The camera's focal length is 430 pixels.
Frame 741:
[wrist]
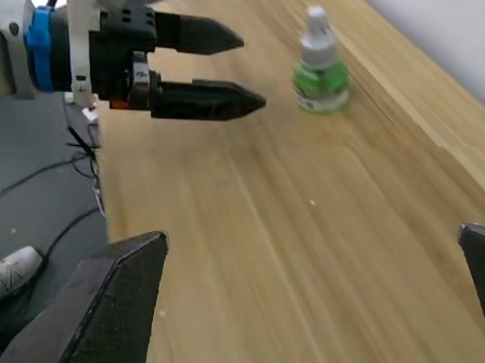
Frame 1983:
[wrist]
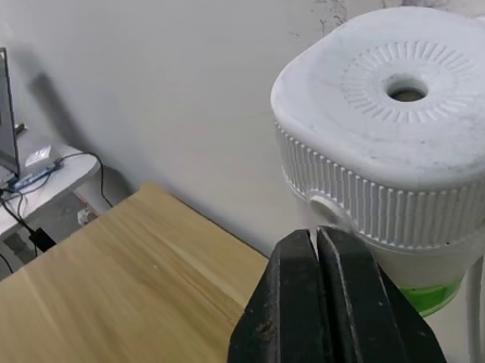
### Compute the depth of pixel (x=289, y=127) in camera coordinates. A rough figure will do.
9 cm

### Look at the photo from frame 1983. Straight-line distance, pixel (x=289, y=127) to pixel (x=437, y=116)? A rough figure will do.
3 cm

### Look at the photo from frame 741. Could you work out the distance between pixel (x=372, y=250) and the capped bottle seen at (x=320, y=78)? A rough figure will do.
14 cm

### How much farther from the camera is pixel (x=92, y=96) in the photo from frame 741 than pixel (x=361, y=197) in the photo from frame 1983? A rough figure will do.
22 cm

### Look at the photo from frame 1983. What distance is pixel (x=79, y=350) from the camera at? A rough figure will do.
41 cm

